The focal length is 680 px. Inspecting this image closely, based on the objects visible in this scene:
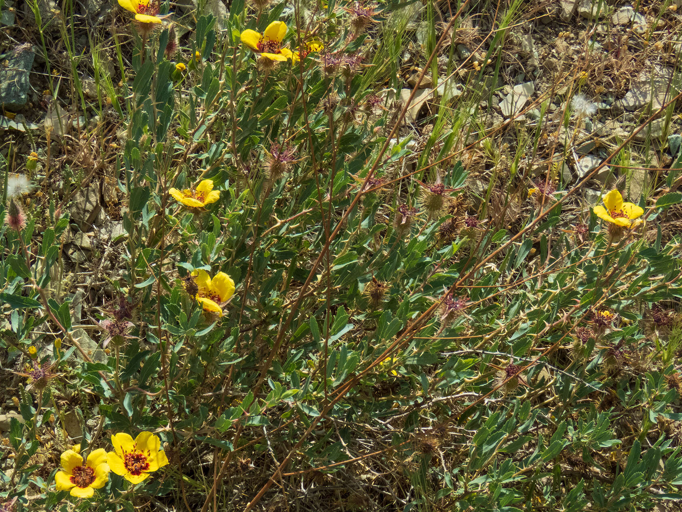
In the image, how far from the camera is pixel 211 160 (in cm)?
271

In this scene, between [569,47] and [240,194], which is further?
[569,47]

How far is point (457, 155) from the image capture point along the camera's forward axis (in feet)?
11.4

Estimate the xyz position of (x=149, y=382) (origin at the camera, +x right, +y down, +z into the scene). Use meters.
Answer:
(-0.70, 0.46, 2.47)

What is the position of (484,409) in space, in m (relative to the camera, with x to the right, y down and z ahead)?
(0.61, 0.65, 2.93)

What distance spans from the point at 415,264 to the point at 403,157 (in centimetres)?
59

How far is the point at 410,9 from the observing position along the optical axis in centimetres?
344

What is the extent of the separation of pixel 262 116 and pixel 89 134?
1272 mm

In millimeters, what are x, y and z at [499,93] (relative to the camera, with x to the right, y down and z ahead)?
(992, -1021, 4320)

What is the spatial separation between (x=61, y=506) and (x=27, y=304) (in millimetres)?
670

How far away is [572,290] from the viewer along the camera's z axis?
2.79 meters

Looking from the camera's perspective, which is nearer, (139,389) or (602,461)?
(139,389)

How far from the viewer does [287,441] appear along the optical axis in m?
2.77

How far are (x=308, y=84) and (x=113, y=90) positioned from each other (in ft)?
3.86

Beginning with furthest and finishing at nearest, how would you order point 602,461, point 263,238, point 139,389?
1. point 602,461
2. point 263,238
3. point 139,389

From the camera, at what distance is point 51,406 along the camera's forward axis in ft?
9.28

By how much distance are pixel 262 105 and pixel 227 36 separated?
49 cm

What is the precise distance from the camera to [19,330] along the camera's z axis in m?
2.36

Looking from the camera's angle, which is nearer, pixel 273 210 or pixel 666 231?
pixel 273 210

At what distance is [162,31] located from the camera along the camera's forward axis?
2.43 meters

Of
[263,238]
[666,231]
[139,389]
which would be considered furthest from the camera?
[666,231]

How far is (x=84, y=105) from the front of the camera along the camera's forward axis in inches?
130

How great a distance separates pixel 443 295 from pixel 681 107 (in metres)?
2.64
